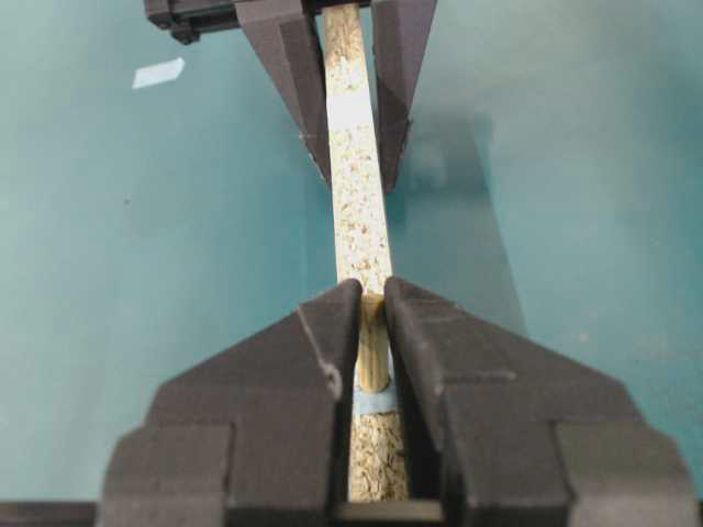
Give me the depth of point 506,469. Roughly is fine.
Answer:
8 centimeters
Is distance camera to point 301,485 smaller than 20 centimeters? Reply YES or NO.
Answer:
YES
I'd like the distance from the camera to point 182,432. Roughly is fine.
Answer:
8 centimeters
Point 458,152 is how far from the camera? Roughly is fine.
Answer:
30 centimeters
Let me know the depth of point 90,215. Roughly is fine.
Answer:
31 centimeters
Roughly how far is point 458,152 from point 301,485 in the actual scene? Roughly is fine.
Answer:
24 centimeters
